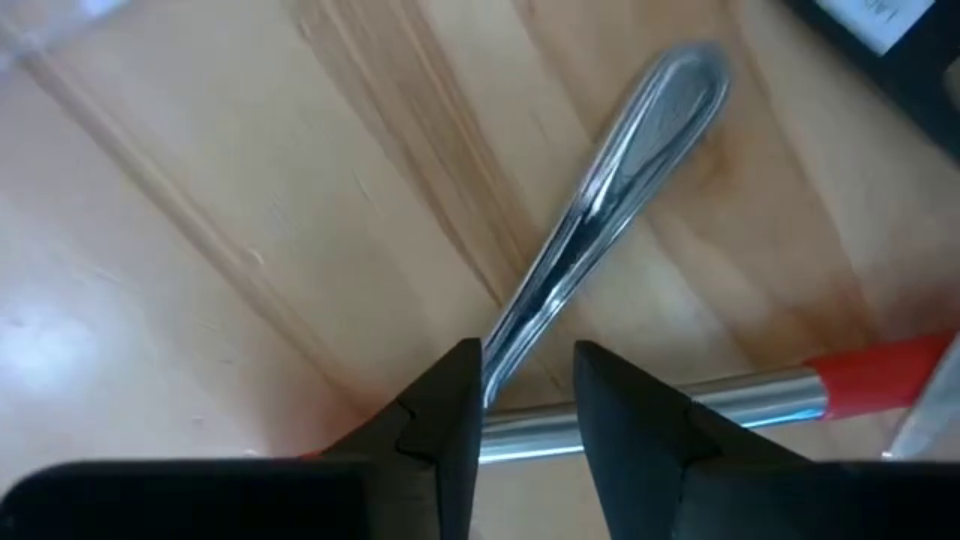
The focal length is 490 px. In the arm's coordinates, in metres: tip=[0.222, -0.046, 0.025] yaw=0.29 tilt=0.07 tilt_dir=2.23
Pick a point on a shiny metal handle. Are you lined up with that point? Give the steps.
Shiny metal handle: at (675, 104)
Spot straight below the gripper: (523, 319)
Error right in the picture ≈ 0.035 m
Error up in the picture ≈ 0.055 m
Picture right, in the arm's axes = (cos(yaw), sin(yaw)) = (cos(0.29), sin(0.29)) = (0.958, 0.286)
Picture up, in the arm's axes = (-sin(yaw), cos(yaw)) = (-0.286, 0.958)
Move = error right * picture right + error up * picture up = 0.035 * (0.958, 0.286) + 0.055 * (-0.286, 0.958) = (0.018, 0.063) m
Target = tip + move = (0.222, -0.046) + (0.018, 0.063) = (0.240, 0.017) m
Distance to move = sqrt(0.018^2 + 0.063^2) = 0.066 m
Lined up (within 0.02 m)? 0.066 >= 0.02, so no
